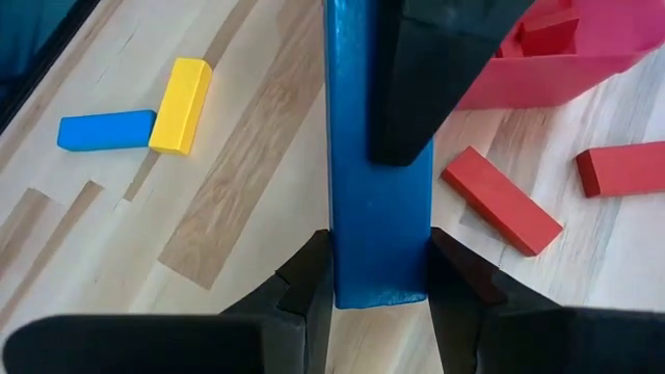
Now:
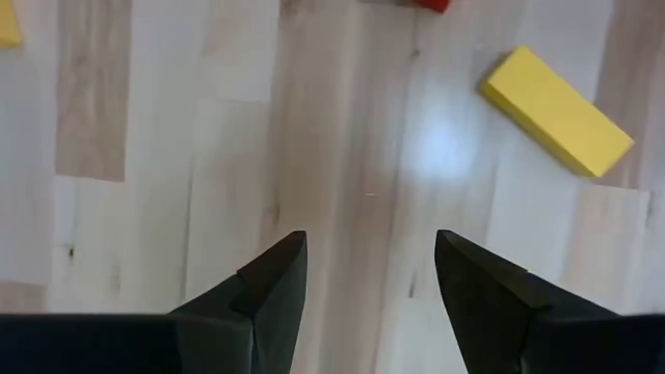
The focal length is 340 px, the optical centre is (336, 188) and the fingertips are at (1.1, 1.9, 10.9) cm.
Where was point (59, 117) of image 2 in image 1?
[184, 217]
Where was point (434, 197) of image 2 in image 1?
out of view
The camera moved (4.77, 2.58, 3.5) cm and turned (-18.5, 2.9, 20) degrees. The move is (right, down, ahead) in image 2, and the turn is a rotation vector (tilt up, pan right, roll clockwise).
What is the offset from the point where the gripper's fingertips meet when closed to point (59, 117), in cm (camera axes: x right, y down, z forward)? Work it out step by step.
Match in image 1: (184, 217)
Lens distortion: small
With the camera's turn undone = (184, 217) rotated by (18.5, -2.9, -20) degrees = (164, 163)
Shift in x = 164 - 59 = 105 px
Pixels from centre = 164 - 336 = -172 px
Depth = (focal length × move right - pixels from centre × move ahead) / shift = (340 × 4.77 - (-172) × 3.5) / 105 = (1621.8 - (-602)) / 105 = 2223.8 / 105 = 21.2 cm
Right of the camera ≈ -17.5 cm
Down from the camera ≈ -4.5 cm
Offset = (right, down, depth) - fingertips = (-17.5, -4.5, 21.2) - (1.1, 1.9, 10.9) = (-18.6, -6.4, 10.3) cm
Between the fingers? no
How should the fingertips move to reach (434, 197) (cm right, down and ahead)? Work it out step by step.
Match in image 1: out of view, so can't triangulate
Depth by eye ≈ 19.1 cm
Right of the camera = (x - centre x) × depth / focal length = (434 - 336) × 19.1 / 340 = 5.5 cm
Down from the camera = (y - centre y) × depth / focal length = (197 - 188) × 19.1 / 340 = 0.5 cm
Offset = (right, down, depth) - fingertips = (5.5, 0.5, 19.1) - (1.1, 1.9, 10.9) = (4.4, -1.4, 8.2) cm
Between the fingers? no
